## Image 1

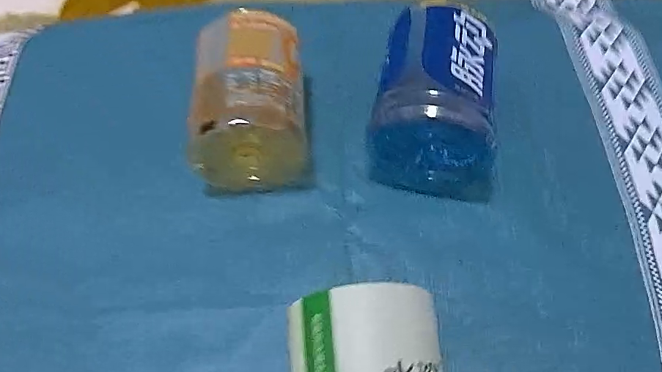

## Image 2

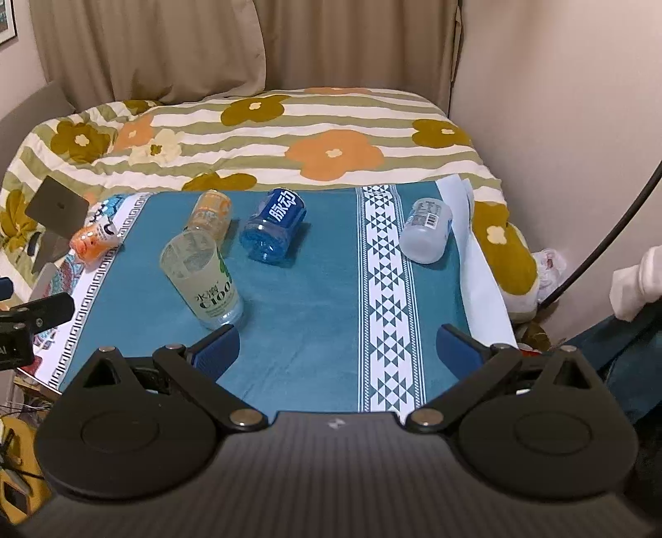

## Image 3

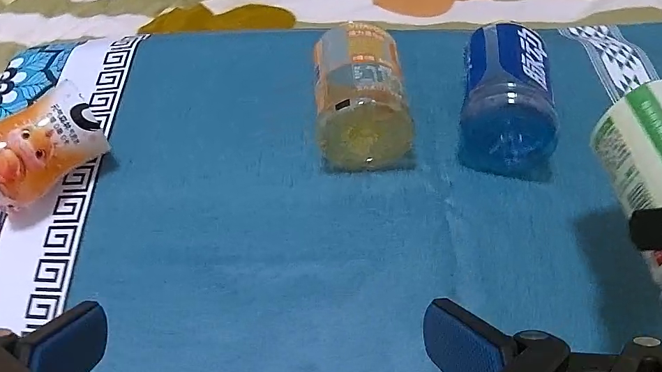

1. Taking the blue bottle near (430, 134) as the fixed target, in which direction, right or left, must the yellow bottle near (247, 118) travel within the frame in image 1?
right
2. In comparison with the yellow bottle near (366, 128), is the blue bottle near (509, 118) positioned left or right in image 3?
right
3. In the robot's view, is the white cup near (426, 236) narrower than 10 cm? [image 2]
yes
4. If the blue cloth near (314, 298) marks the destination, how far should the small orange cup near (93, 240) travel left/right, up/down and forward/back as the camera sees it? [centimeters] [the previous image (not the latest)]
right 35.5 cm; down 7.5 cm; back 0.4 cm
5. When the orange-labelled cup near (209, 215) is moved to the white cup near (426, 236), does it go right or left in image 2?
right
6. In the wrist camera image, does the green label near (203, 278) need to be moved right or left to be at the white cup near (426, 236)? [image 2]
right
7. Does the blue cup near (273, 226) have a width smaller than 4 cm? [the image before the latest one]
no
